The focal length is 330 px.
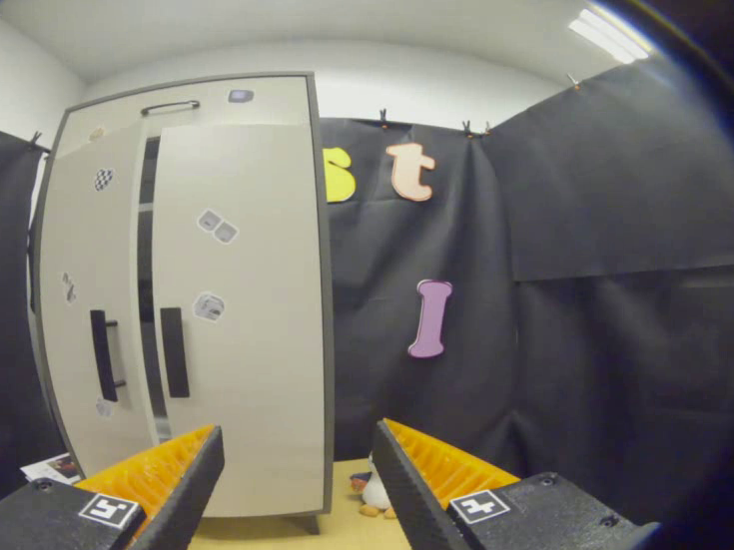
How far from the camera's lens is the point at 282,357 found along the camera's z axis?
447 mm

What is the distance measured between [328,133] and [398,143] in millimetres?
287

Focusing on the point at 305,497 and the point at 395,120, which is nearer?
the point at 305,497

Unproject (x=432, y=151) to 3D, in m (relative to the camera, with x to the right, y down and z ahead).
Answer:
(0.301, -0.579, 1.221)

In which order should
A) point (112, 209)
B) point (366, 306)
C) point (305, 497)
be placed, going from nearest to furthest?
point (112, 209)
point (305, 497)
point (366, 306)

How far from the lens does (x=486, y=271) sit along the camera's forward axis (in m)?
1.189

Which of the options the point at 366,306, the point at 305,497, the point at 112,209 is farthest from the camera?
the point at 366,306

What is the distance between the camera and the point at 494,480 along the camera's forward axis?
0.268ft

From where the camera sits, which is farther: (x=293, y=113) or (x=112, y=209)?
(x=293, y=113)

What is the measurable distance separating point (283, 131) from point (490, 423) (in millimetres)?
1350

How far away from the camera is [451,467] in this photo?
9.6 cm

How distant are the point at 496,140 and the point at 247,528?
1765mm

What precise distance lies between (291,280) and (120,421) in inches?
14.88

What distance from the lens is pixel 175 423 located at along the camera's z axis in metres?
0.357

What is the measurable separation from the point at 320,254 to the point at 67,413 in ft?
1.872

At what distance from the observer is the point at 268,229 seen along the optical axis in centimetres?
44.4

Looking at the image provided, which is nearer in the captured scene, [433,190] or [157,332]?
[157,332]

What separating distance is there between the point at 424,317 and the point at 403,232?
1.168 feet

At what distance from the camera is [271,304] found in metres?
0.442

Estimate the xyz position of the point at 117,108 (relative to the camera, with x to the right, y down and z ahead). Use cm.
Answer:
(-45.3, -40.6, 40.0)

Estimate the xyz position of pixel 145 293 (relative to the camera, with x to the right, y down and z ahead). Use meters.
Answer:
(-0.295, 0.024, 0.353)

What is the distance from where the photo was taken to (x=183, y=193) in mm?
377

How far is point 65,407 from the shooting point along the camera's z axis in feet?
1.050
